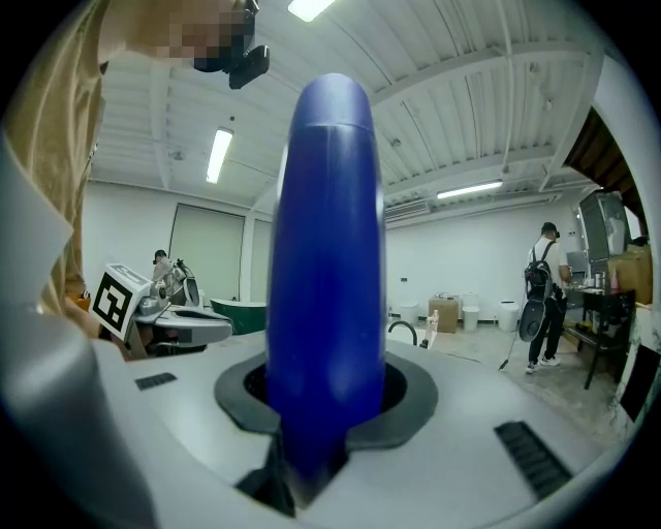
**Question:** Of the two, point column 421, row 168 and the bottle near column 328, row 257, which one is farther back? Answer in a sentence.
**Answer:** Point column 421, row 168 is further.

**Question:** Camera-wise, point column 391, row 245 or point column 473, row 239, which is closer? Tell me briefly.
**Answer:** Going with point column 473, row 239.

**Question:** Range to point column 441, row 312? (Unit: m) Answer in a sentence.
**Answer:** I'd estimate 2.57m.

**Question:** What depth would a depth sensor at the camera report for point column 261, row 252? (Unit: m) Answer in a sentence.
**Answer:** It's 3.77m away.

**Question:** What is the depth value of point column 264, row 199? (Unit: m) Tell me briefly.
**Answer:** About 3.14m.

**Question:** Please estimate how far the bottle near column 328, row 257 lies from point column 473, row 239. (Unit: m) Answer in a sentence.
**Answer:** I'd say 4.19m.

